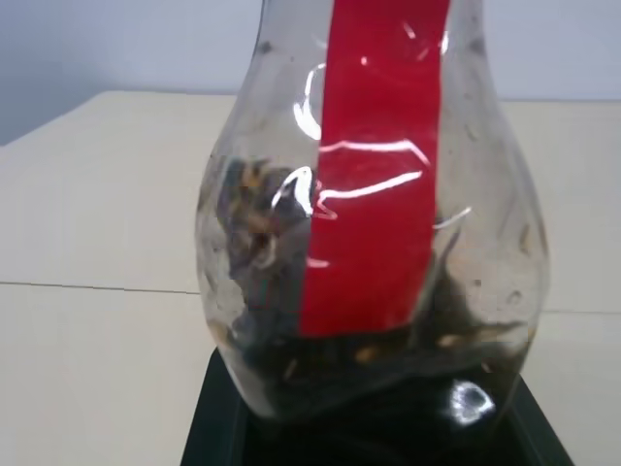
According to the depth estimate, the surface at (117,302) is 9 in from the camera.
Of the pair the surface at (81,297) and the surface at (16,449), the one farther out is the surface at (81,297).
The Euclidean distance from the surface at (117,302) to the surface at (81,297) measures 1 in.
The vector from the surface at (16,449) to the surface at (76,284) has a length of 4 in.
